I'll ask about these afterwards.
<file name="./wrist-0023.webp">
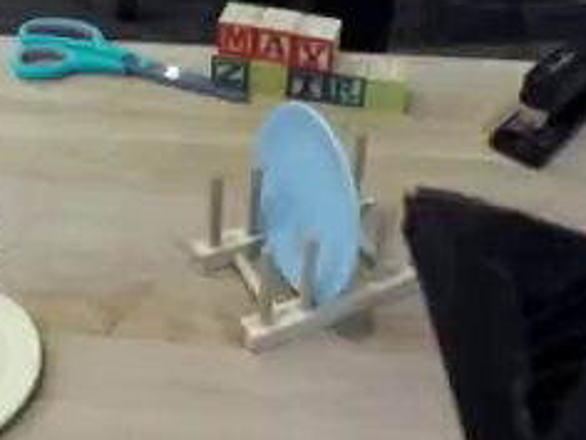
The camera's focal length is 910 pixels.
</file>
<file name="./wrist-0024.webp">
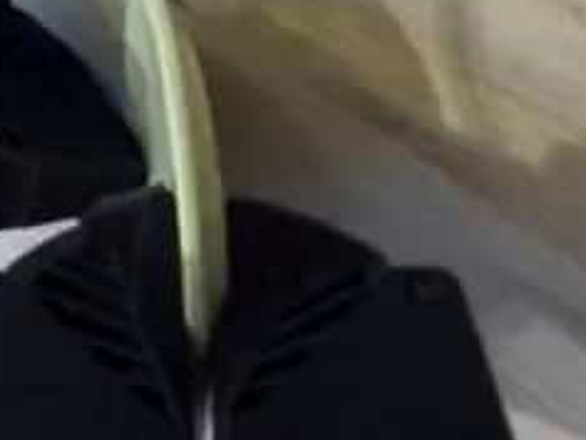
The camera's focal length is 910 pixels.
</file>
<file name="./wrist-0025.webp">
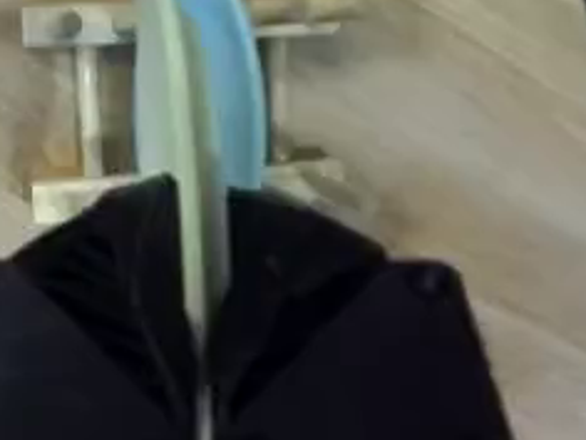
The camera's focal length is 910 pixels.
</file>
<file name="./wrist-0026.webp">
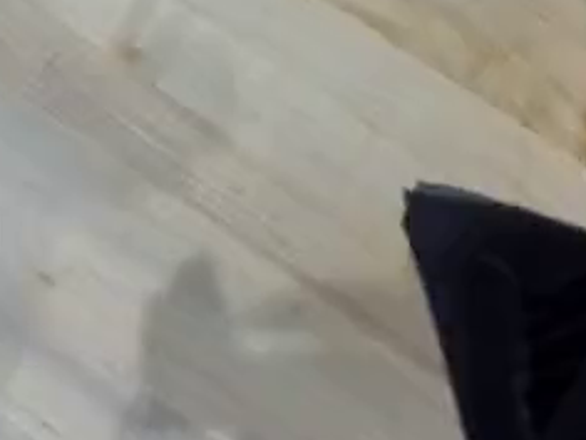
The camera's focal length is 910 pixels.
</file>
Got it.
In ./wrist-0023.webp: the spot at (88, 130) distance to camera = 66.0 centimetres
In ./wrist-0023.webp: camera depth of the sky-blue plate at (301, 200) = 53.0 centimetres
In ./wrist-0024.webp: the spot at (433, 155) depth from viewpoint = 20.8 centimetres
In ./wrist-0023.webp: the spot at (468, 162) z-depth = 66.5 centimetres
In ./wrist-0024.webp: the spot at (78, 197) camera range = 22.8 centimetres
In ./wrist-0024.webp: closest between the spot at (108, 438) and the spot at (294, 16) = the spot at (108, 438)
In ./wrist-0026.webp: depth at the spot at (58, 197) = 48.5 centimetres
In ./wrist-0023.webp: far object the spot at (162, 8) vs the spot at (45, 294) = the spot at (162, 8)
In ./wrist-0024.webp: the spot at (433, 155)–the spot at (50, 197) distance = 9.3 centimetres
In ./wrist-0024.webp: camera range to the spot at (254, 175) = 24.1 centimetres
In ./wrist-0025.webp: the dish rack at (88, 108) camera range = 34.5 centimetres
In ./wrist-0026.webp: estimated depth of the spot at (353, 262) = 49.1 centimetres
